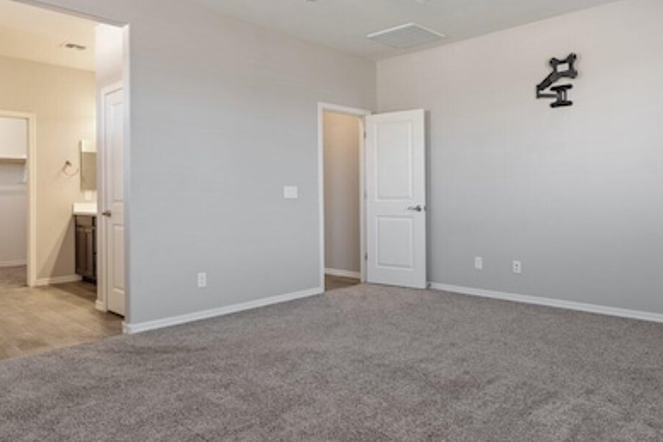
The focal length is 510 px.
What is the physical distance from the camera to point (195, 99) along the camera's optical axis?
14.3ft

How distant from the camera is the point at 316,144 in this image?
5.44 m

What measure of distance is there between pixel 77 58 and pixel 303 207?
337 cm

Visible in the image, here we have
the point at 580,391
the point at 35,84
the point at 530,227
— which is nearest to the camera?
the point at 580,391

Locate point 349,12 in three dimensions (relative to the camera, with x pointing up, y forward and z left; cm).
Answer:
(188, 444, -16)

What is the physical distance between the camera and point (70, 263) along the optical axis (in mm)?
6567

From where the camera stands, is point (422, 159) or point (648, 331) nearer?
point (648, 331)

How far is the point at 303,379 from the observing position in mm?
2968

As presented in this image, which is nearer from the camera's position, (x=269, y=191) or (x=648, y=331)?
(x=648, y=331)

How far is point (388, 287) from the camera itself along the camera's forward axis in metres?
5.79

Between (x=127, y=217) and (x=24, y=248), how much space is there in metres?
5.26

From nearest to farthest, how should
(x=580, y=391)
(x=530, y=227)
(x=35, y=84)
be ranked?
(x=580, y=391)
(x=530, y=227)
(x=35, y=84)

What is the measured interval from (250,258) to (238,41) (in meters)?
2.05

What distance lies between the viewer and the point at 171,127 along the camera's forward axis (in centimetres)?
420

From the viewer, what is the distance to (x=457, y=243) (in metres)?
5.54

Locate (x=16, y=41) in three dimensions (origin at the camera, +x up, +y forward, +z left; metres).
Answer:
(1.92, 5.29, 3.35)

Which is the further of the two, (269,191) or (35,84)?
(35,84)

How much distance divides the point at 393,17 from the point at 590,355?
10.6 feet

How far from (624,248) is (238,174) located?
3.49 meters

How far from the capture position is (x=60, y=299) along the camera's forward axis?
5420 millimetres

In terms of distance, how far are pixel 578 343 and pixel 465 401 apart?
1456 millimetres

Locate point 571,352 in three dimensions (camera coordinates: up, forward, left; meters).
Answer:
(-0.88, 3.45, -1.61)

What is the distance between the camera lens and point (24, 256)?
26.6 feet
